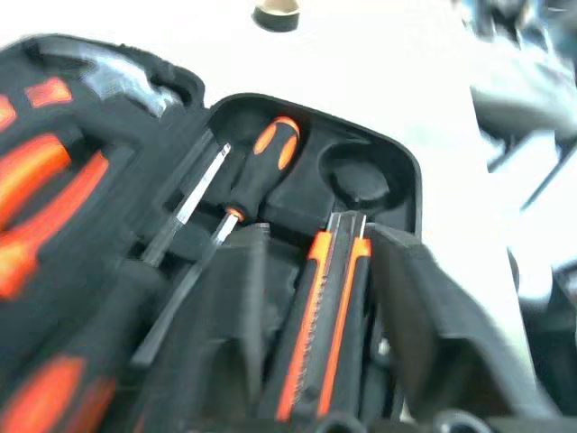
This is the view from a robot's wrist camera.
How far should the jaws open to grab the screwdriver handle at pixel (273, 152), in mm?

21 mm

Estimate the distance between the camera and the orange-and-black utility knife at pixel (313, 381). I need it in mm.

134 mm

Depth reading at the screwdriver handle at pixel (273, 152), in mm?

211 mm

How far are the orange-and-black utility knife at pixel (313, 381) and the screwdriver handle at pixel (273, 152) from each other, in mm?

128 mm

